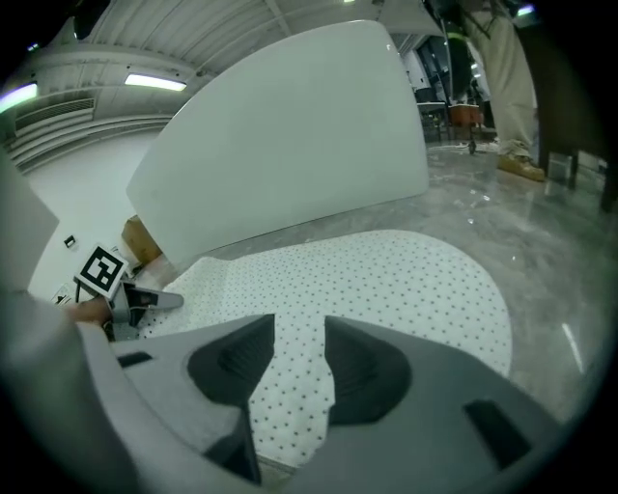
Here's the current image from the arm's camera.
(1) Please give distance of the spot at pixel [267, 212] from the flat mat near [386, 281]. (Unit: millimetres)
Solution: 422
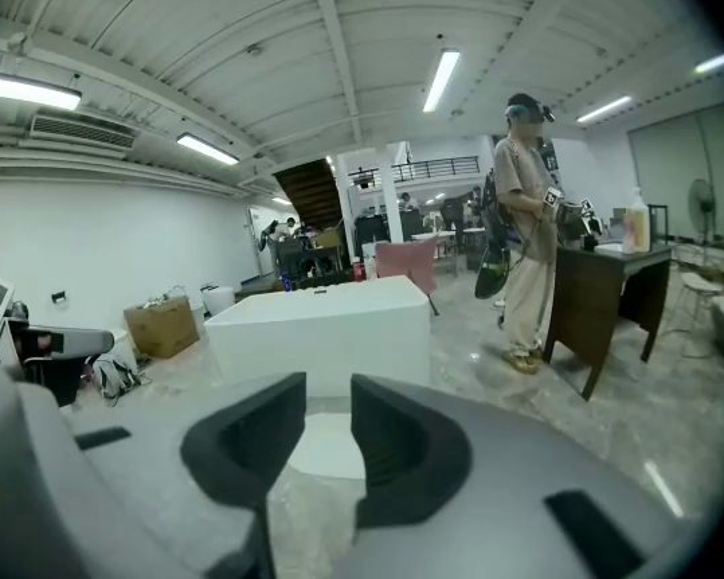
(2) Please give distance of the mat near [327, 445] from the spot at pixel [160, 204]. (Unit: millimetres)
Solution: 3937
